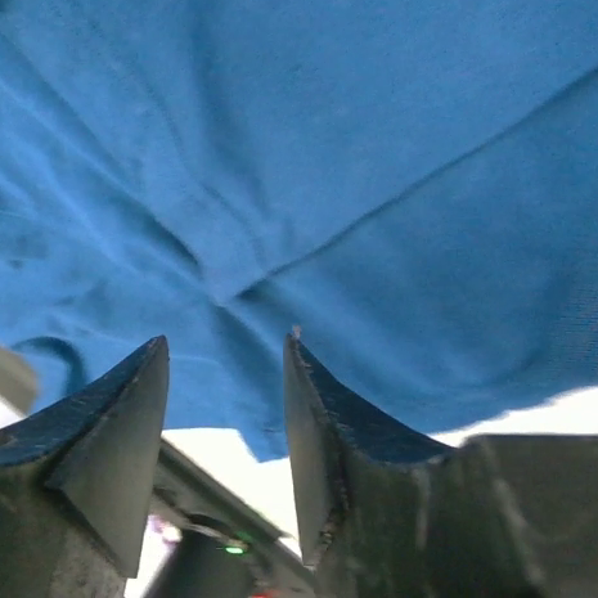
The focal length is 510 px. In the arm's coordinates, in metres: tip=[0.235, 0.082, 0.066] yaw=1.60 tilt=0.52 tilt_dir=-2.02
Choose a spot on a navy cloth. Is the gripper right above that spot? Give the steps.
Navy cloth: at (392, 167)
Going straight down, the gripper lands at: (292, 262)
Gap right in the image ≈ 0.029 m
Gap up in the image ≈ 0.043 m
Image right, in the arm's axes = (cos(yaw), sin(yaw)) = (cos(1.60), sin(1.60)) = (-0.029, 1.000)
Image up, in the arm's axes = (-sin(yaw), cos(yaw)) = (-1.000, -0.029)
Move = gap right · image right + gap up · image up = 0.029 · (-0.029, 1.000) + 0.043 · (-1.000, -0.029) = (-0.044, 0.028) m
Goal = tip + move = (0.235, 0.082) + (-0.044, 0.028) = (0.191, 0.110) m
Length of the move = √((-0.044)² + 0.028²) = 0.052 m
Lined up (within 0.02 m)? 0.052 ≥ 0.02, so no
